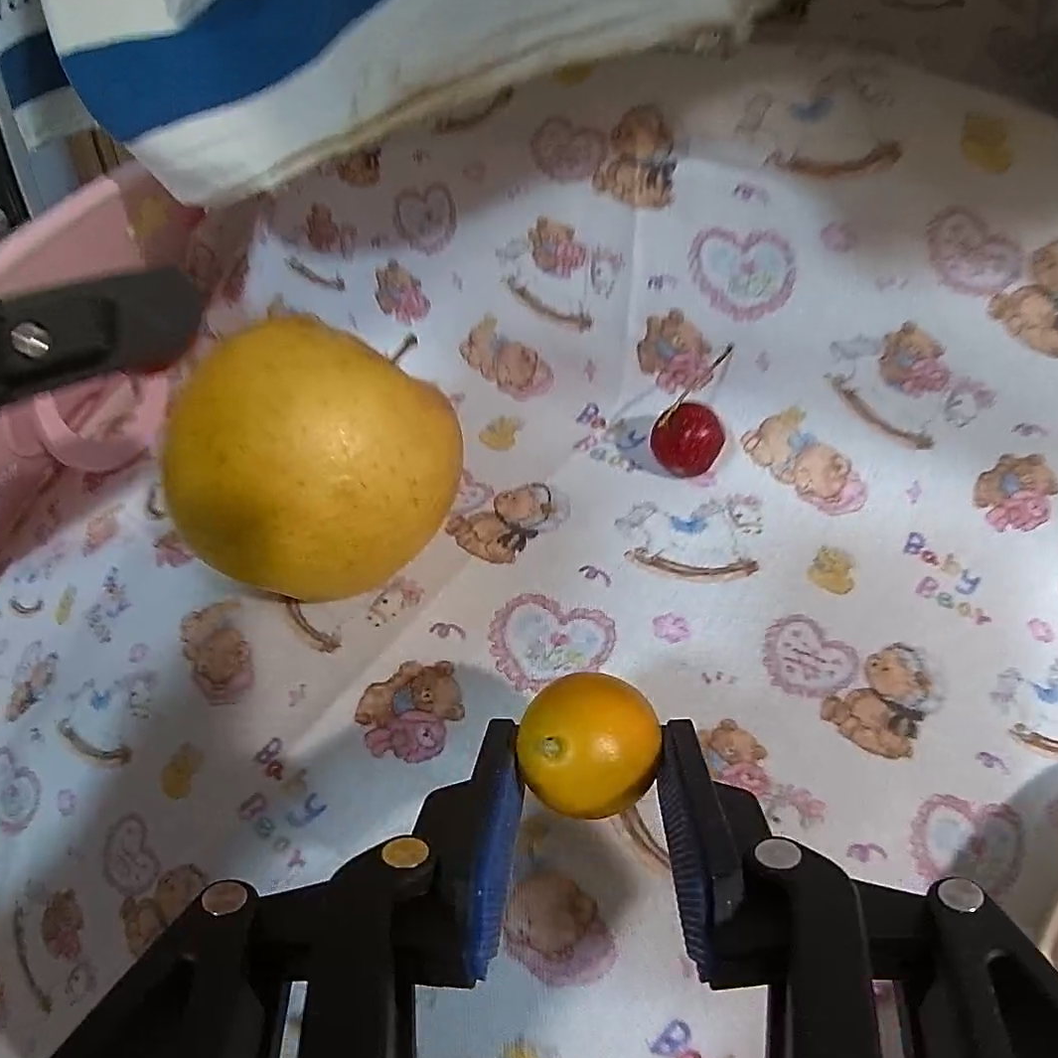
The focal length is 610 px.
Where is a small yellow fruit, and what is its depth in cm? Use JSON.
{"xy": [587, 750], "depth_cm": 10.4}
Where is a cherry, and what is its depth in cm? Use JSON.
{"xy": [686, 436], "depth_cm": 19.5}
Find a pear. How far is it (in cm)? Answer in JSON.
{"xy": [311, 463], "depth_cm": 12.8}
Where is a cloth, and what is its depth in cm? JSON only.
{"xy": [1039, 504], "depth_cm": 16.6}
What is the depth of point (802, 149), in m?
0.133
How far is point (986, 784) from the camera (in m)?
0.135
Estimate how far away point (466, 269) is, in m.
0.224
